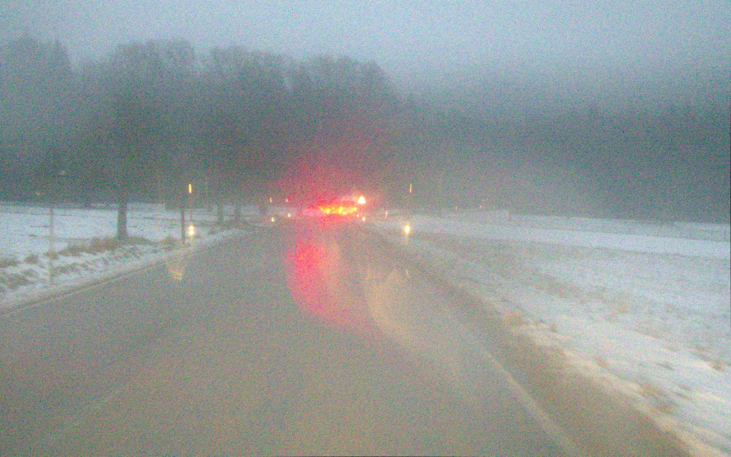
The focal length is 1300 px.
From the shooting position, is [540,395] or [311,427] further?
[540,395]

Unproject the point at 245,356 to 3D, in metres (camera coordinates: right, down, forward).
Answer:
(-1.18, 1.33, 13.16)

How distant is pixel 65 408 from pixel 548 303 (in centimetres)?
1327

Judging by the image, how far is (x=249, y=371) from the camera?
39.7 ft

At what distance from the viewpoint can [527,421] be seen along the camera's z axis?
9.46m

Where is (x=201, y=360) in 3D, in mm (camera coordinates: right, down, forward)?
(-1608, 1357, 13011)

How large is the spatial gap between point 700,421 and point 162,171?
45269 millimetres

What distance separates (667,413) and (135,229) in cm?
4695

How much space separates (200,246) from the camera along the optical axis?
48.3 m

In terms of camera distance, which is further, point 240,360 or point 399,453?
point 240,360

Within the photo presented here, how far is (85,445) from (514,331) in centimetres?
834

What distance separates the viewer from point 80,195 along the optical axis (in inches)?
1125

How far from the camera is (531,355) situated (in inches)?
522

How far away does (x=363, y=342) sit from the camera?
14418 mm

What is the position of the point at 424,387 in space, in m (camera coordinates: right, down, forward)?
(0.52, 1.37, 10.97)

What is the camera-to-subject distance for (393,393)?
1052 cm

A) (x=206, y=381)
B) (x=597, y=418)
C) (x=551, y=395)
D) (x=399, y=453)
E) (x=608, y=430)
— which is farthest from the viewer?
(x=206, y=381)

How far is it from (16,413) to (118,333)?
18.9 feet

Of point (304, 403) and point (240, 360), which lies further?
point (240, 360)

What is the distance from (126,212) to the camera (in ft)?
180

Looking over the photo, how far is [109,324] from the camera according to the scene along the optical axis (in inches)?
666

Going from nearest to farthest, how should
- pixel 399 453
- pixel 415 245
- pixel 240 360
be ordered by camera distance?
pixel 399 453, pixel 240 360, pixel 415 245

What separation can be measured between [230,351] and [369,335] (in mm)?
2450
